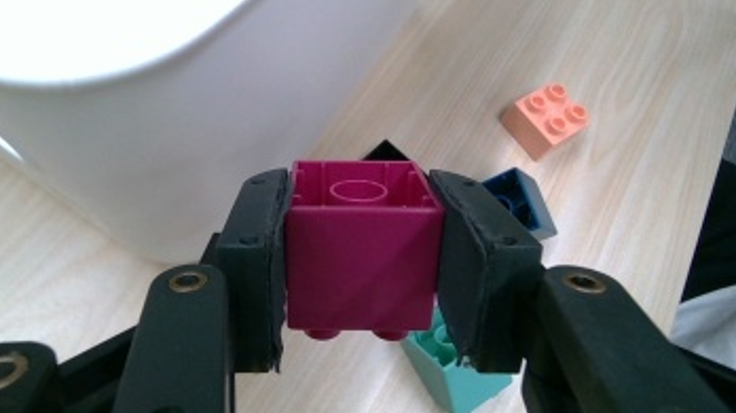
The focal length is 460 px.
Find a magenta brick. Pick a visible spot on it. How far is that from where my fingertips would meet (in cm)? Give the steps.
Where the fingertips would meet: pixel (360, 217), depth: about 11.4 cm
Magenta brick: pixel (362, 223), depth: about 8.6 cm
Forward = object depth - fingertip depth = 8.6 - 11.4 = -2.8 cm
Right of the fingertips: about -0.2 cm
Down from the fingertips: about -0.1 cm
Total distance = sqrt(forward^2 + right^2 + down^2) = sqrt((-2.8)^2 + (-0.2)^2 + (-0.1)^2) = 2.8 cm
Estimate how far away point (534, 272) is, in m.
0.07
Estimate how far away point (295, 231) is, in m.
0.09
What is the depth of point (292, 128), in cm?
18.8
